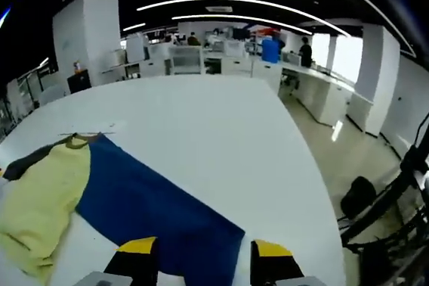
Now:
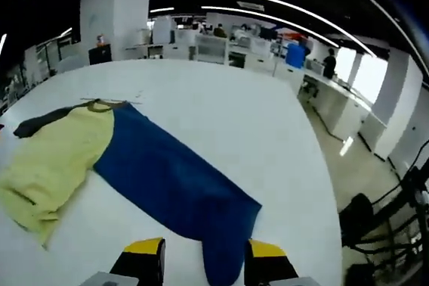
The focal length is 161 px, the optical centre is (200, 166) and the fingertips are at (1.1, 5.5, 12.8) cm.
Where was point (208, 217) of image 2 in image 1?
[188, 252]
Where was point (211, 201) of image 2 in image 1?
[190, 234]
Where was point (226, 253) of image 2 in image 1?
out of view
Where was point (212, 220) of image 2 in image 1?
[192, 255]
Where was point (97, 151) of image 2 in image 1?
[76, 193]
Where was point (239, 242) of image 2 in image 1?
[224, 272]
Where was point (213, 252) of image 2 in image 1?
out of view
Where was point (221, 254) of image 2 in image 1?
out of view
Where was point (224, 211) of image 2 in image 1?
[204, 244]
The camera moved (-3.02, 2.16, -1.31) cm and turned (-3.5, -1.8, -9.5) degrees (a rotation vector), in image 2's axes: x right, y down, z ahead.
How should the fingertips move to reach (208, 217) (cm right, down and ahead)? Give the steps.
Same point in image 1: (188, 252)
Lens distortion: too large to triangulate
Depth ≈ 17.3 cm
Right of the camera ≈ 0.9 cm
Down from the camera ≈ 5.7 cm
From the fingertips = (right, down, depth) - fingertips = (0.9, 5.7, 17.3) - (1.1, 5.5, 12.8) = (-0.2, 0.2, 4.5) cm
Between the fingers? no
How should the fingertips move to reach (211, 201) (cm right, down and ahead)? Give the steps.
Same point in image 1: (190, 234)
Lens distortion: small
Without the rotation = (190, 234) rotated by (3.5, 1.8, 9.5) degrees = (185, 220)
Parallax in x = 185 - 211 = -26 px
Pixels from centre = 185 - 200 = -15 px
Depth = (focal length × move right - pixels from centre × move ahead) / parallax = (161 × (-3.02) - (-15) × (-1.31)) / (-26) = (-486.22 - 19.65) / (-26) = -505.87 / (-26) = 19.5 cm
Right of the camera ≈ 1.3 cm
Down from the camera ≈ 4.4 cm
From the fingertips = (right, down, depth) - fingertips = (1.3, 4.4, 19.5) - (1.1, 5.5, 12.8) = (0.2, -1.1, 6.7) cm
Between the fingers? no
